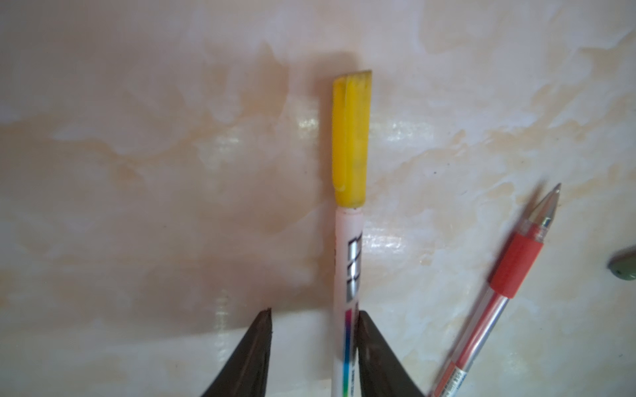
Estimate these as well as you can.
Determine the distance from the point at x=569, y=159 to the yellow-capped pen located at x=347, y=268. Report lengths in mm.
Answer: 117 millimeters
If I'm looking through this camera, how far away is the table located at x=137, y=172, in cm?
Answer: 7.5 centimeters
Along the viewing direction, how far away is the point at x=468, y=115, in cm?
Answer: 8.9 centimeters
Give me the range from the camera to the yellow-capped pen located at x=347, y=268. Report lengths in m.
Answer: 0.083 meters
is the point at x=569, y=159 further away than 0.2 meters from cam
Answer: nope
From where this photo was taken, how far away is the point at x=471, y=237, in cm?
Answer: 10.7 centimeters
